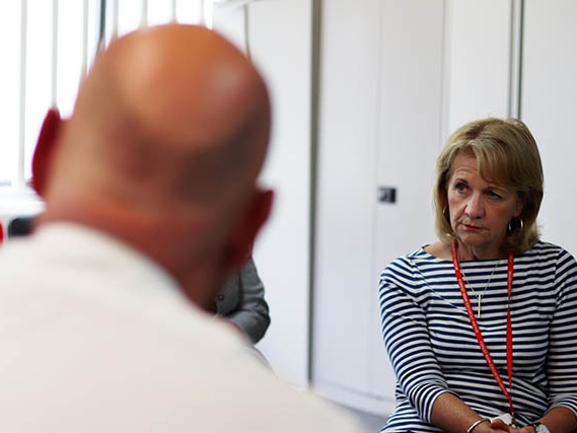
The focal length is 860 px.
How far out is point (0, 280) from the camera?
441 mm

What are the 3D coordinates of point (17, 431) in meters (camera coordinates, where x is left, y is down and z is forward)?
(0.12, 0.10, 0.39)

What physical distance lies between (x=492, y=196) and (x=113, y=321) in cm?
187

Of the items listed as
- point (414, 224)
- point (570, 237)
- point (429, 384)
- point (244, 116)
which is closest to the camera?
point (244, 116)

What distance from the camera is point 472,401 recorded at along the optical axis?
2.02 metres

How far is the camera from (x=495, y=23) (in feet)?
11.9

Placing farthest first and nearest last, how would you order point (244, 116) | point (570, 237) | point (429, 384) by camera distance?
1. point (570, 237)
2. point (429, 384)
3. point (244, 116)

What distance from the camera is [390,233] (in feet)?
14.6

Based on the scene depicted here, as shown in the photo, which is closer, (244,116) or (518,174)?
(244,116)

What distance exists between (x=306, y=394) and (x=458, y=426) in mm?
1600

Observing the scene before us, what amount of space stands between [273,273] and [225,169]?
4.64 metres

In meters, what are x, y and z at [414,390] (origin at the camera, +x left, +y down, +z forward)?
(-0.30, 0.41, 2.02)

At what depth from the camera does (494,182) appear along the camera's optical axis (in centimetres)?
214

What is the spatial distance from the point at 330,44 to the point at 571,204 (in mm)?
1903

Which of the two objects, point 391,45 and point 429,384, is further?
point 391,45

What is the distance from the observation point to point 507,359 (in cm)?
203

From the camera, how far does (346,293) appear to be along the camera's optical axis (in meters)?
4.73

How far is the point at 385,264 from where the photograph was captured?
4.46m

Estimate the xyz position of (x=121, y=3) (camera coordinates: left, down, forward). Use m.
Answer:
(1.02, -1.30, 5.28)

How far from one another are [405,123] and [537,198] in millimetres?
2170

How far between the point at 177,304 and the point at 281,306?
460 cm

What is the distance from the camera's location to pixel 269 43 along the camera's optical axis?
5.06 m
